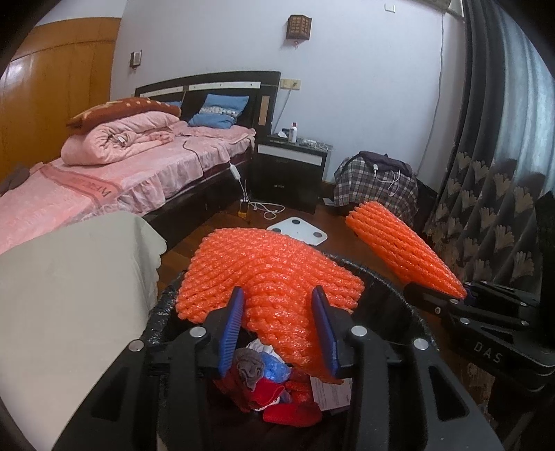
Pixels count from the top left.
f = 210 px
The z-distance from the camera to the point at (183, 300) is 12.8 centimetres.
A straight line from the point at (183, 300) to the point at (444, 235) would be 149.5 centimetres long.
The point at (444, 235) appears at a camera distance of 107.3 centimetres.
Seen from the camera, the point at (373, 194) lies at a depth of 136.2 centimetres.
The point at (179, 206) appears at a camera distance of 99.8 centimetres.
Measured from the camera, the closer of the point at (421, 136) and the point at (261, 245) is the point at (261, 245).
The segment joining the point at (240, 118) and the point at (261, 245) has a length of 172.2 centimetres.
